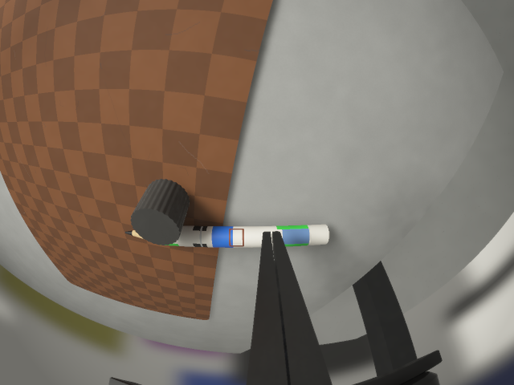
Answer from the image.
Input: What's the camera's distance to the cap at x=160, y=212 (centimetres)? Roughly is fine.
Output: 9 cm
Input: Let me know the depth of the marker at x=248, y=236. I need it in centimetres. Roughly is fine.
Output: 13 cm
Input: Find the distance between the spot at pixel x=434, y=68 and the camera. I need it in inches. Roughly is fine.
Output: 3 in
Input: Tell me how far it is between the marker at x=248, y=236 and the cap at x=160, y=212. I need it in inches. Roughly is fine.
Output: 2 in
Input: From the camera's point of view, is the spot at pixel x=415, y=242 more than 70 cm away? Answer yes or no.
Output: yes
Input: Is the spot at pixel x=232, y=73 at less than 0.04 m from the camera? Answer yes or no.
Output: no
